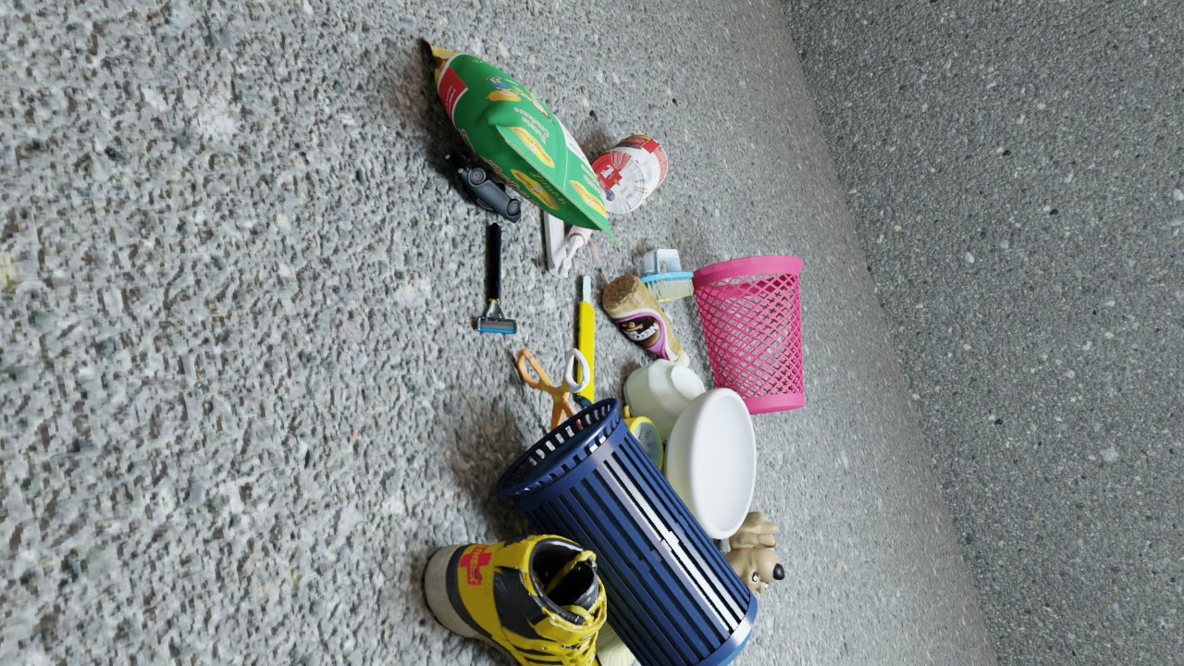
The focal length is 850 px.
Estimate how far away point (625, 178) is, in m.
1.159
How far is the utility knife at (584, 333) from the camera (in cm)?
102.6
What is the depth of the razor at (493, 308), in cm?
89.7
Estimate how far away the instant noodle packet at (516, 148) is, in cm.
91.9
